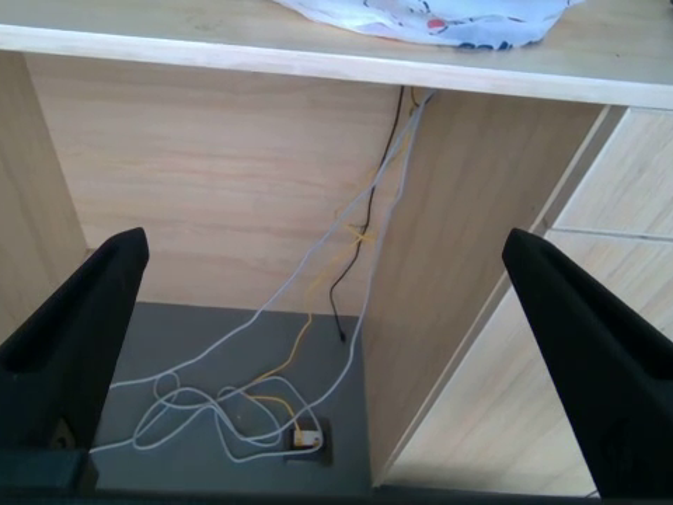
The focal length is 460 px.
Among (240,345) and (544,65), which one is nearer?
(544,65)

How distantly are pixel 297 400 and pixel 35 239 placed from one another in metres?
0.688

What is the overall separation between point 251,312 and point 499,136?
2.873 ft

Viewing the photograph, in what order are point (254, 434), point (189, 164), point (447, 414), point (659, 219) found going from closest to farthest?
point (659, 219)
point (447, 414)
point (189, 164)
point (254, 434)

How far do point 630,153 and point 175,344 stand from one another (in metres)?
1.075

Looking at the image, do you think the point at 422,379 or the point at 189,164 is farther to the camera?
the point at 189,164

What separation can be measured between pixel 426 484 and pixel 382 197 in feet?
2.024

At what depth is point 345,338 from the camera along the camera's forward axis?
127.2cm

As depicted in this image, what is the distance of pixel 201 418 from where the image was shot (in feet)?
3.572

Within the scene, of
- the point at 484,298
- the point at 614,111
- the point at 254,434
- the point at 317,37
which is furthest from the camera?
the point at 254,434

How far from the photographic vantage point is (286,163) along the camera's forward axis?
0.980 meters

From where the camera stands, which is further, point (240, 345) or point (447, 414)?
point (240, 345)

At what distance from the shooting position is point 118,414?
1066 millimetres

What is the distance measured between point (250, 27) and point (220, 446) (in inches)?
37.59

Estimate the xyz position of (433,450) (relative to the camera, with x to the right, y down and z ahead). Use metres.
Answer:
(0.175, 0.363, 0.870)

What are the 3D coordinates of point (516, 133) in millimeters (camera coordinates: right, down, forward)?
(200, -132, 549)

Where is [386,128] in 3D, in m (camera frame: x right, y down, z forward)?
(0.094, -0.240, 0.933)

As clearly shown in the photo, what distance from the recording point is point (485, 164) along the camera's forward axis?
0.620m

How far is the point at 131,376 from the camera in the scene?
3.697ft

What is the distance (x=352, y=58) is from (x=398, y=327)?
0.673m

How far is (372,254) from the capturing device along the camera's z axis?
1161 millimetres

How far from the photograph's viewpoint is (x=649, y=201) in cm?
45.2

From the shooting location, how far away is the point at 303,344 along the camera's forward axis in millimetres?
1246
